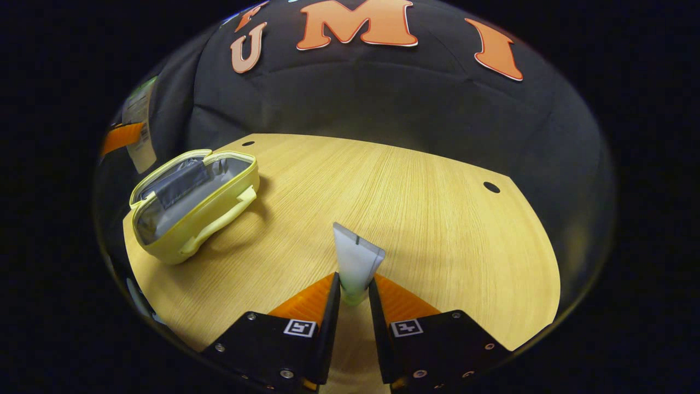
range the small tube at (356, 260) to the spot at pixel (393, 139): 0.51 m.
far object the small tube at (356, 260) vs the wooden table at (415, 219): The wooden table.
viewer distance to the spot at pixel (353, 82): 0.41 m.
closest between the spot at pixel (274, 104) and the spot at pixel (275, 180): The spot at pixel (275, 180).
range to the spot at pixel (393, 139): 0.53 m.
